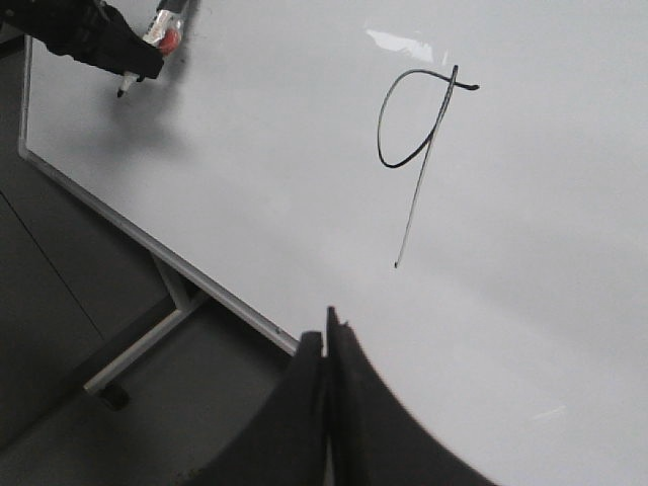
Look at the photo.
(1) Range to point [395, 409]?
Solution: approximately 7.9 cm
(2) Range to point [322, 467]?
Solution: approximately 6.9 cm
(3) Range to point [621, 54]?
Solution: approximately 30.1 cm
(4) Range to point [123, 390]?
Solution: approximately 128.9 cm
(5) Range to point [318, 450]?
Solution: approximately 7.0 cm
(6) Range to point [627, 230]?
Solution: approximately 31.0 cm
